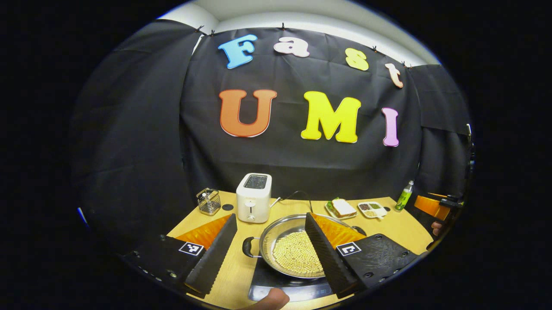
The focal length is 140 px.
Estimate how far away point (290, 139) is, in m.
0.749
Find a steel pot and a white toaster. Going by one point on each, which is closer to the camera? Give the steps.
Steel pot: pixel (272, 235), depth ≈ 31.7 cm
White toaster: pixel (253, 197), depth ≈ 44.8 cm
Depths: 31.7 < 44.8
Closer to the camera: steel pot
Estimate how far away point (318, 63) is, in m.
0.646
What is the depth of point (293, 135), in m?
0.745
